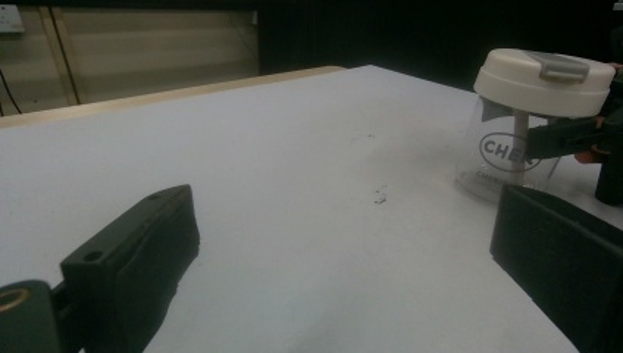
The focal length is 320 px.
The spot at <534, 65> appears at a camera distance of 21cm.
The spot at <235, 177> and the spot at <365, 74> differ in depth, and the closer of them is the spot at <235, 177>.
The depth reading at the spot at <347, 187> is 28cm.
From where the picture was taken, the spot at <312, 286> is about 19cm away.
